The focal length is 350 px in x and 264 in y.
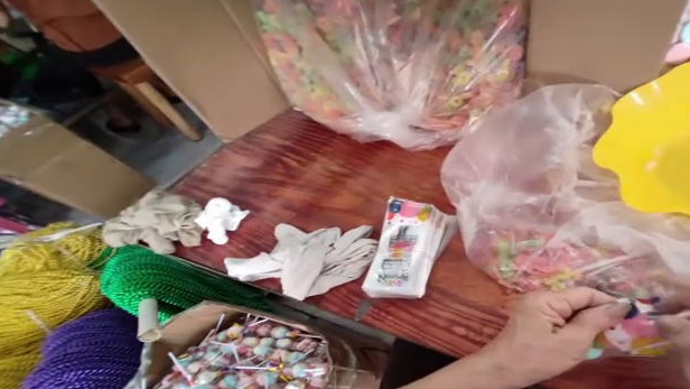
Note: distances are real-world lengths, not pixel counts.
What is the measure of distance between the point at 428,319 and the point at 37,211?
7.874ft

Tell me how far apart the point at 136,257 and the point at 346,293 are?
0.708 meters

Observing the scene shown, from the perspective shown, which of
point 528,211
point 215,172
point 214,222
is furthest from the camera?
point 215,172

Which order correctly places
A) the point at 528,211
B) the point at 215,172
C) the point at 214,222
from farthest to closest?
the point at 215,172 > the point at 214,222 > the point at 528,211

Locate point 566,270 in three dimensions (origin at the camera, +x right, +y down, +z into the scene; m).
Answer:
(0.226, 0.096, 0.312)

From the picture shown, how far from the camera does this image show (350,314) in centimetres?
38.3

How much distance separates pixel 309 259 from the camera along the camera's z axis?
0.409m

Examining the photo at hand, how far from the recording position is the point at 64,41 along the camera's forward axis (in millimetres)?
1719

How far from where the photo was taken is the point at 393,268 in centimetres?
36.8

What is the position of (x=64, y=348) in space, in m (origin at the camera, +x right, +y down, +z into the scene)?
(-0.570, 0.426, 0.815)

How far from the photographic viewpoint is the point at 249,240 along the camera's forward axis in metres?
0.535

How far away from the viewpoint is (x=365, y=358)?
0.624 meters

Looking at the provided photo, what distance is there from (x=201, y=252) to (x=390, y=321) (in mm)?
315

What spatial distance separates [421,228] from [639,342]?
261 millimetres

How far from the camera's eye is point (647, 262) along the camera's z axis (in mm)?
290

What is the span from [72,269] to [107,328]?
26.8 cm

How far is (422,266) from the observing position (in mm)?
367

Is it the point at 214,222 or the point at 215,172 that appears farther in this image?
the point at 215,172

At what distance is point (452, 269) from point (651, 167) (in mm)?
301

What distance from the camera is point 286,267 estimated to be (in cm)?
42.3

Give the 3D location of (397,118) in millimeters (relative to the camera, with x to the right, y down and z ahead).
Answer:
(77, -136, 544)

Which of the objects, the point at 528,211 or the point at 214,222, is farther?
the point at 214,222
